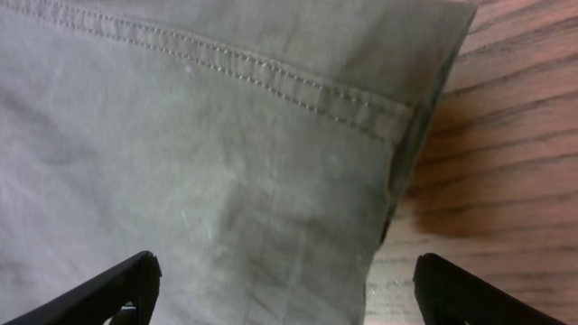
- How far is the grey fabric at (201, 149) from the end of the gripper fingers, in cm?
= 7.1
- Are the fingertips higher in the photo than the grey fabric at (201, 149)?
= no
